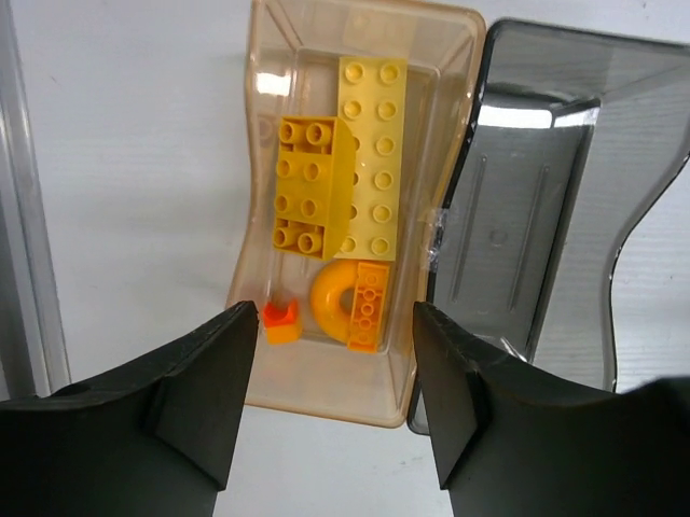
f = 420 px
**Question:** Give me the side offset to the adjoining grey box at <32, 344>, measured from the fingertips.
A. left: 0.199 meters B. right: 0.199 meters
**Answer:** A

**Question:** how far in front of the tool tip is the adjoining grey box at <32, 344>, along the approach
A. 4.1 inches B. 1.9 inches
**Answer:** B

